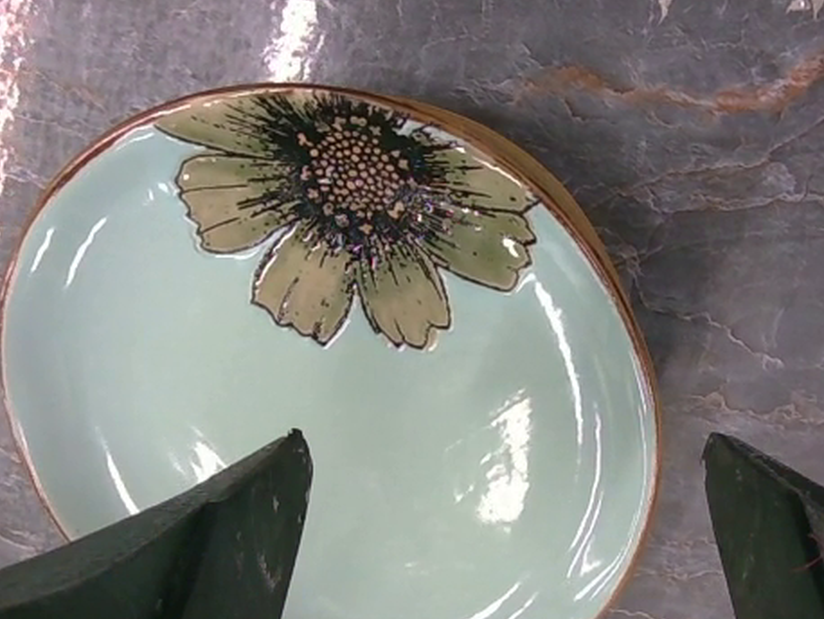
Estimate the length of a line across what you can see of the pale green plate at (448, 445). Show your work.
True size ≈ 19.2 cm
Edge pixels: (64, 173), (620, 583)
Size in the image = sqrt((620 - 64)^2 + (583 - 173)^2) = 691 px
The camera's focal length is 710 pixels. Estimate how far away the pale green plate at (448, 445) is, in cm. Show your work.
Distance = focal length * true size / size in the image = 710 * 19.2 / 691 = 19.7 cm
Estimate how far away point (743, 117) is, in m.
0.20
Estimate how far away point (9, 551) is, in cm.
27.8
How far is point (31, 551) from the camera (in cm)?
27.7
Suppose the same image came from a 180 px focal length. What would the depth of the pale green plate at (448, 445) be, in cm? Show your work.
Distance = focal length * true size / size in the image = 180 * 19.2 / 691 = 5.0 cm
